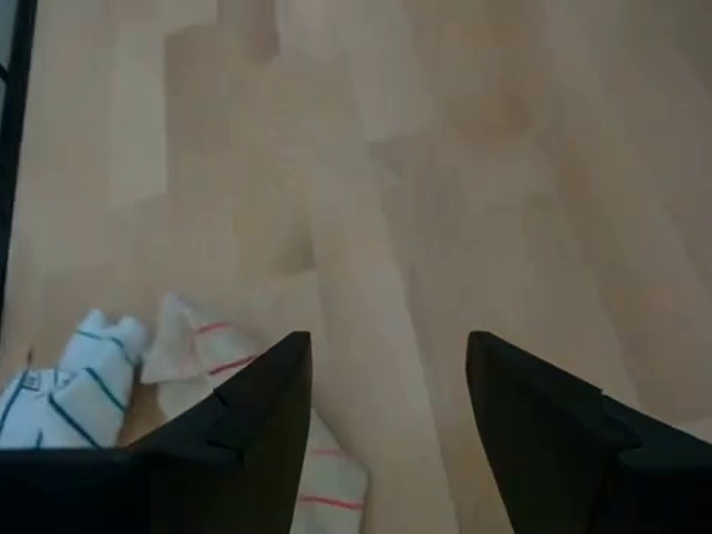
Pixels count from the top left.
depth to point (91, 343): 24 centimeters
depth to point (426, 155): 27 centimeters
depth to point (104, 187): 31 centimeters
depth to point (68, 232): 30 centimeters
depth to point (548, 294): 23 centimeters
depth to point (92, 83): 35 centimeters
